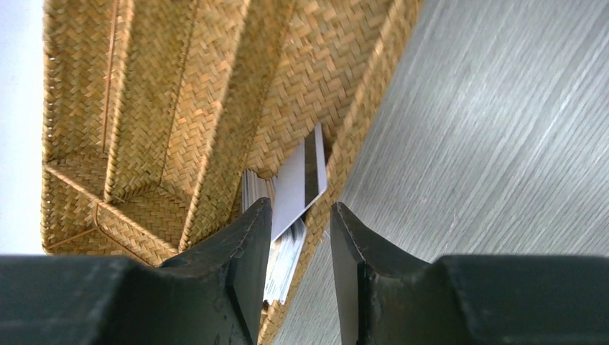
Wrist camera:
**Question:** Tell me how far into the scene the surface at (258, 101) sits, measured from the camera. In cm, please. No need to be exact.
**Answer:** Around 24 cm.

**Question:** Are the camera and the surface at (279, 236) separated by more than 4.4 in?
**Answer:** yes

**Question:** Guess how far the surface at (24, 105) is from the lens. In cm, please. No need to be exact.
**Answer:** The camera is 33 cm from the surface at (24, 105).

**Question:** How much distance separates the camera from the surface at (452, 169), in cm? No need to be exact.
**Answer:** Estimated at 21 cm.

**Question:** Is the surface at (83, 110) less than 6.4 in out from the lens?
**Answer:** no

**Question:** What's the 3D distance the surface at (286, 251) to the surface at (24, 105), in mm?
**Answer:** My estimate is 341 mm.

